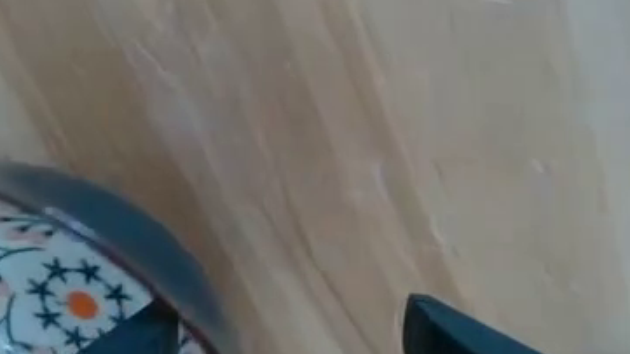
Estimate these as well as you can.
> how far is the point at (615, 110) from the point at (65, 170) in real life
12.8 centimetres
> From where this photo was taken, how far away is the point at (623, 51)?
12.2 centimetres
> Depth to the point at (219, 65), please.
12.9 centimetres
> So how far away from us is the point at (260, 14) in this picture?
12.4 centimetres
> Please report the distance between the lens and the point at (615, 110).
12.6 centimetres
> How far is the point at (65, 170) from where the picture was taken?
14.2 centimetres
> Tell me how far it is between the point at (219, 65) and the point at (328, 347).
8.1 centimetres
